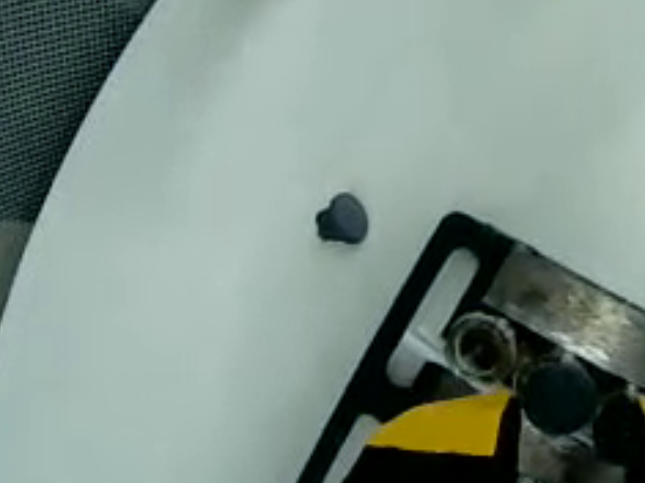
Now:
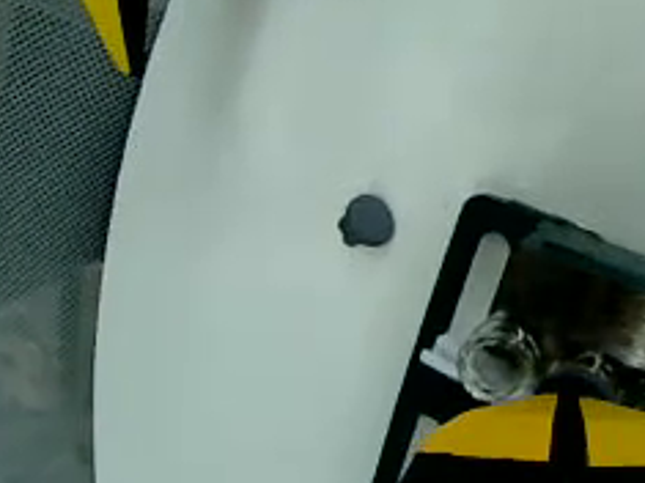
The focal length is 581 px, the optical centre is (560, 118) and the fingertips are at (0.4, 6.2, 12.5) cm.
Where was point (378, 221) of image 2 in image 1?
[356, 220]
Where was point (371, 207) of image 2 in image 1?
[352, 206]
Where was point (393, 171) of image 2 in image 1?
[374, 178]
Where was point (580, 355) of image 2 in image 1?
[552, 356]
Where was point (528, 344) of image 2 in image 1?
[512, 341]
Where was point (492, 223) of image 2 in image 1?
[465, 239]
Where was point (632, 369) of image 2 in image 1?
[601, 370]
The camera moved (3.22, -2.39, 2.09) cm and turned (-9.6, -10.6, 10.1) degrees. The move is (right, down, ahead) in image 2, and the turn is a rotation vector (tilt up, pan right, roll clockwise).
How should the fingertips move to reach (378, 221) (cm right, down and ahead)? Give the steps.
Same point in image 1: (356, 220)
Lens distortion: small
With the camera's turn undone = (356, 220) rotated by (9.6, 10.6, -10.1) degrees = (484, 142)
Parallax in x = 484 - 378 = 106 px
Pixels from centre = 484 - 560 = -76 px
Depth = (focal length · move right - pixels from centre · move ahead) / parallax = (581 · 3.22 - (-76) · 2.09) / 106 = (1870.82 - (-158.84)) / 106 = 2029.66 / 106 = 19.1 cm
Right of the camera ≈ -6.3 cm
Down from the camera ≈ 3.6 cm
From the fingertips = (right, down, depth) - fingertips = (-6.3, 3.6, 19.1) - (0.4, 6.2, 12.5) = (-6.7, -2.6, 6.6) cm
Is that point where the fingertips would close? no
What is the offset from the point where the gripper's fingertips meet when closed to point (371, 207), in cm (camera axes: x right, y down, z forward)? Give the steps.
Same point in image 1: (352, 206)
Lens distortion: small
With the camera's turn undone = (352, 206) rotated by (9.6, 10.6, -10.1) degrees = (478, 130)
Parallax in x = 478 - 371 = 107 px
Pixels from centre = 478 - 560 = -82 px
Depth = (focal length · move right - pixels from centre · move ahead) / parallax = (581 · 3.22 - (-82) · 2.09) / 107 = (1870.82 - (-171.38)) / 107 = 2042.2 / 107 = 19.1 cm
Right of the camera ≈ -6.5 cm
Down from the camera ≈ 3.1 cm
From the fingertips = (right, down, depth) - fingertips = (-6.5, 3.1, 19.1) - (0.4, 6.2, 12.5) = (-6.9, -3.1, 6.6) cm
Is that point where the fingertips would close? no
